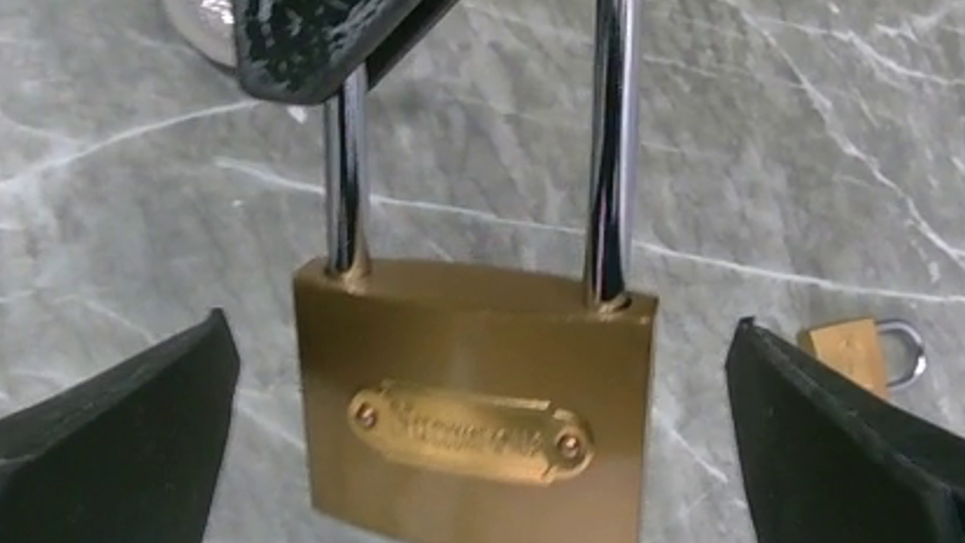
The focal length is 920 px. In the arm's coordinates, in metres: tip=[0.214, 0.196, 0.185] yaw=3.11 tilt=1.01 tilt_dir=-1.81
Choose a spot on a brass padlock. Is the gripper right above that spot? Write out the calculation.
Brass padlock: pixel (474, 392)
Where the gripper would land: (476, 348)
Gap right in the picture ~ -0.004 m
Gap up in the picture ~ -0.006 m
Picture right, in the arm's axes = (cos(yaw), sin(yaw)) = (cos(3.11), sin(3.11)) = (-1.000, 0.032)
Picture up, in the arm's axes = (-sin(yaw), cos(yaw)) = (-0.032, -1.000)
Move = gap right * picture right + gap up * picture up = -0.004 * (-1.000, 0.032) + (-0.006) * (-0.032, -1.000) = (0.004, 0.006) m
New position = tip + move = (0.214, 0.196) + (0.004, 0.006) = (0.218, 0.202) m
Length of the move = sqrt(0.004**2 + 0.006**2) = 0.007 m
Lined up (within 0.02 m)? 0.007 < 0.02, so yes
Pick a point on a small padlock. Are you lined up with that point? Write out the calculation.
Small padlock: pixel (847, 346)
Where the gripper would land: (476, 348)
Gap right in the picture ~ 0.199 m
Gap up in the picture ~ -0.004 m
Picture right, in the arm's axes = (cos(yaw), sin(yaw)) = (cos(3.11), sin(3.11)) = (-1.000, 0.032)
Picture up, in the arm's axes = (-sin(yaw), cos(yaw)) = (-0.032, -1.000)
Move = gap right * picture right + gap up * picture up = 0.199 * (-1.000, 0.032) + (-0.004) * (-0.032, -1.000) = (-0.199, 0.010) m
New position = tip + move = (0.214, 0.196) + (-0.199, 0.010) = (0.015, 0.206) m
Length of the move = sqrt((-0.199)**2 + 0.010**2) = 0.199 m
Lined up (within 0.02 m)? 0.199 >= 0.02, so no
